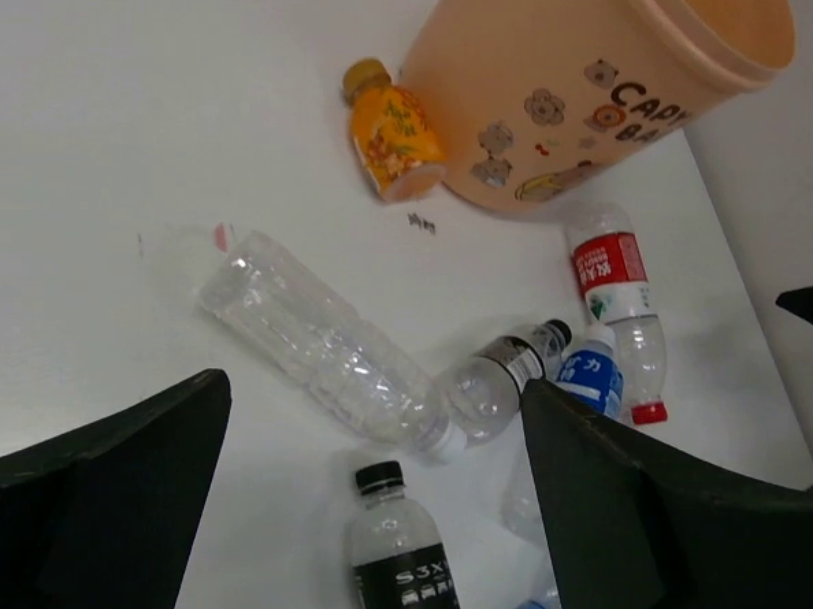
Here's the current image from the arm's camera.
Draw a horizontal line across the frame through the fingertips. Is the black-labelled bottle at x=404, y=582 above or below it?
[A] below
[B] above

[A]

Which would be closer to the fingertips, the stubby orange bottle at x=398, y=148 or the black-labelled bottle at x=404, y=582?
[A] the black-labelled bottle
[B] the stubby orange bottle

[A]

